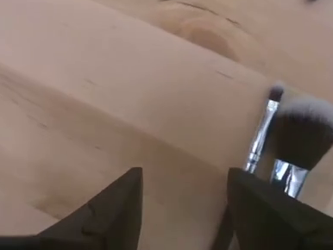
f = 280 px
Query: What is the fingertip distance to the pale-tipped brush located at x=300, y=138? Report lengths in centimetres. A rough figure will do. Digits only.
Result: 5
